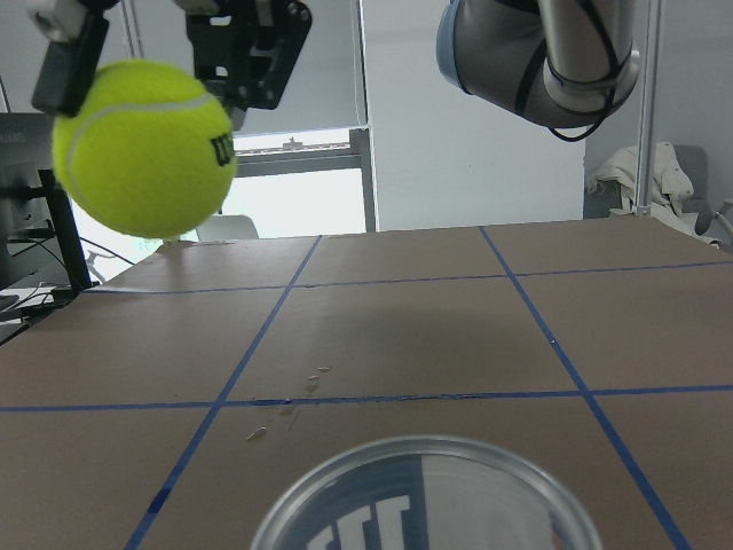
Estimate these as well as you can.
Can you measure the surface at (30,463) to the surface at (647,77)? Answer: 1331 mm
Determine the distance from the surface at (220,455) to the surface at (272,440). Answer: 50 mm
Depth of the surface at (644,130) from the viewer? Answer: 1228 mm
